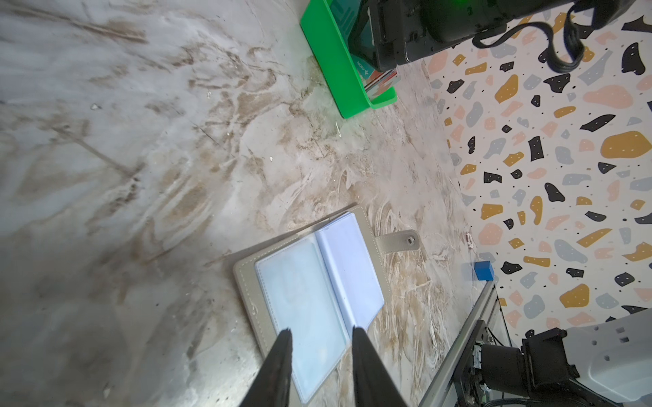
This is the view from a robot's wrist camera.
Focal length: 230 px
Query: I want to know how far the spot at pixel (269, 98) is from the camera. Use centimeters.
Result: The spot at pixel (269, 98) is at a depth of 20.1 cm.
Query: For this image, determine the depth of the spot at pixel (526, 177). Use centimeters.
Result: Looking through the camera, the spot at pixel (526, 177) is about 58.0 cm away.
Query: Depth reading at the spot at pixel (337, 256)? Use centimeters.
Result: The depth at the spot at pixel (337, 256) is 20.2 cm.
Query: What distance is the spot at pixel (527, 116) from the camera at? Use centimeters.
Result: The distance between the lens and the spot at pixel (527, 116) is 56.9 cm.
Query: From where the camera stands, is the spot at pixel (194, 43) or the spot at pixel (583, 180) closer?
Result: Between the spot at pixel (194, 43) and the spot at pixel (583, 180), the one that comes first in depth is the spot at pixel (194, 43).
